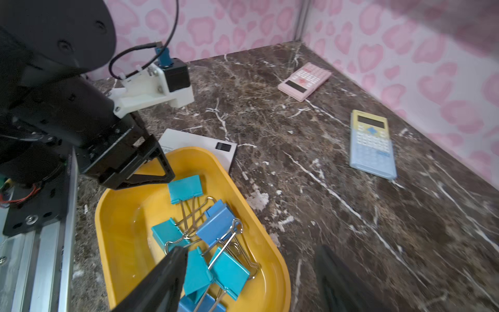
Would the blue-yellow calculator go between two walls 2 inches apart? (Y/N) N
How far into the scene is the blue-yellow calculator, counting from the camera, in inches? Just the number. 14.2
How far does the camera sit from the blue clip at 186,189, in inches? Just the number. 11.3
